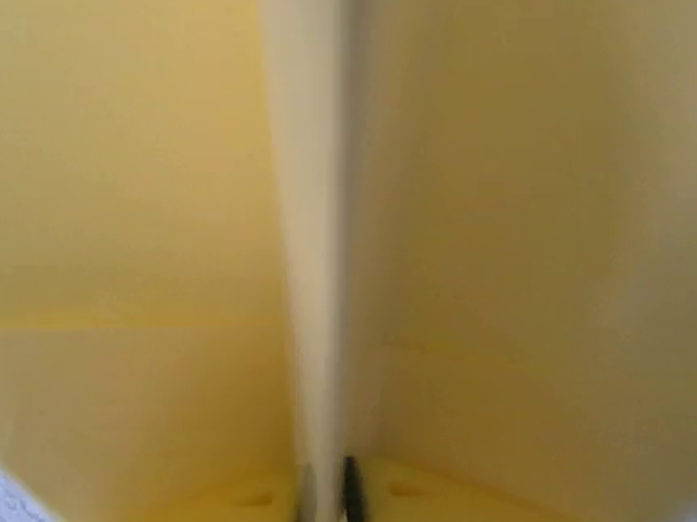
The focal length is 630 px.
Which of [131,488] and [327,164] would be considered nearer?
[327,164]

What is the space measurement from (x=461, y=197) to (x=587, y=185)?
1.5cm

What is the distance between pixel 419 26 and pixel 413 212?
0.023 meters

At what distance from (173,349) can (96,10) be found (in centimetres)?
4.9

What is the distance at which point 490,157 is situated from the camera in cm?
7.8

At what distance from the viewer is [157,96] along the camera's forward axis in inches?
3.23

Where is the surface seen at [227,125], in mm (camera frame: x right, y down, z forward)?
(-16, -18, 82)

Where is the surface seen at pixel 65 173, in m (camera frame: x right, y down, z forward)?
(-0.040, -0.012, 0.088)

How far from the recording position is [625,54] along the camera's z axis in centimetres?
7.1

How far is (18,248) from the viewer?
9.3cm

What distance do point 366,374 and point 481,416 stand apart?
18mm

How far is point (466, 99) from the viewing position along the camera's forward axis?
0.076m

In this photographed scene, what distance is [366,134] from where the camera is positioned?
0.080m

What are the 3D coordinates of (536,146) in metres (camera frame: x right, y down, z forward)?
(0.023, -0.014, 0.077)

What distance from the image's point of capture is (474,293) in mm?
85

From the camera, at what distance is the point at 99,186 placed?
88mm

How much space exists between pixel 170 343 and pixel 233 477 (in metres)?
0.025

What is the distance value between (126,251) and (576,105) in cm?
6.3

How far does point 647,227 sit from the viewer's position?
0.078m

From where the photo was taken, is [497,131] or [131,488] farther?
[131,488]
